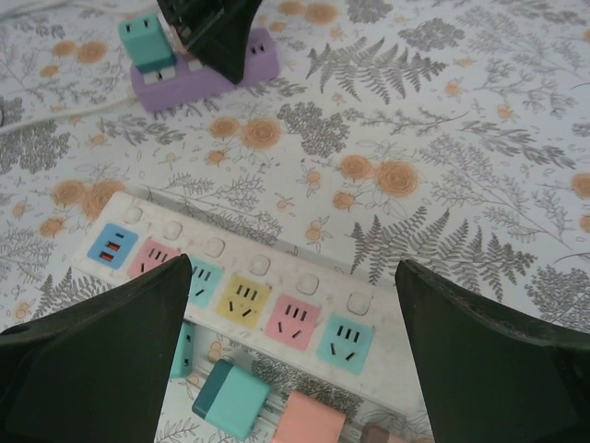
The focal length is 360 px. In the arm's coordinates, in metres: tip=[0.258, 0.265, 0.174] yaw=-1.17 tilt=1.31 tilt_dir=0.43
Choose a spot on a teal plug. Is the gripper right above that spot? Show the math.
Teal plug: pixel (181, 369)
Spot straight below the gripper: (311, 323)
Error right in the picture ≈ -0.100 m
Error up in the picture ≈ -0.033 m
Picture right, in the arm's axes = (cos(yaw), sin(yaw)) = (cos(-1.17), sin(-1.17)) = (0.390, -0.921)
Picture up, in the arm's axes = (-sin(yaw), cos(yaw)) = (0.921, 0.390)
Move = error right × picture right + error up × picture up = -0.100 × (0.390, -0.921) + (-0.033) × (0.921, 0.390) = (-0.069, 0.079) m
Target = tip + move = (0.258, 0.265) + (-0.069, 0.079) = (0.189, 0.344) m
Length of the move = √((-0.069)² + 0.079²) = 0.105 m
Lined up (within 0.02 m)? 0.105 ≥ 0.02, so no
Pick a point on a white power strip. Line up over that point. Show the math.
White power strip: pixel (335, 327)
Spot straight below the gripper: (311, 323)
Error right in the picture ≈ 0.017 m
Error up in the picture ≈ -0.003 m
Picture right, in the arm's axes = (cos(yaw), sin(yaw)) = (cos(-1.17), sin(-1.17)) = (0.390, -0.921)
Picture up, in the arm's axes = (-sin(yaw), cos(yaw)) = (0.921, 0.390)
Move = error right × picture right + error up × picture up = 0.017 × (0.390, -0.921) + (-0.003) × (0.921, 0.390) = (0.004, -0.017) m
Target = tip + move = (0.258, 0.265) + (0.004, -0.017) = (0.262, 0.248) m
Length of the move = √(0.004² + (-0.017)²) = 0.017 m
Already lined up (within 0.02 m)? 0.017 < 0.02, so yes
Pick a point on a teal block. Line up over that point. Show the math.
Teal block: pixel (142, 34)
Spot straight below the gripper: (311, 323)
Error right in the picture ≈ -0.161 m
Error up in the picture ≈ 0.268 m
Picture right, in the arm's axes = (cos(yaw), sin(yaw)) = (cos(-1.17), sin(-1.17)) = (0.390, -0.921)
Picture up, in the arm's axes = (-sin(yaw), cos(yaw)) = (0.921, 0.390)
Move = error right × picture right + error up × picture up = -0.161 × (0.390, -0.921) + 0.268 × (0.921, 0.390) = (0.184, 0.253) m
Target = tip + move = (0.258, 0.265) + (0.184, 0.253) = (0.442, 0.518) m
Length of the move = √(0.184² + 0.253²) = 0.313 m
Already lined up (within 0.02 m)? 0.313 ≥ 0.02, so no
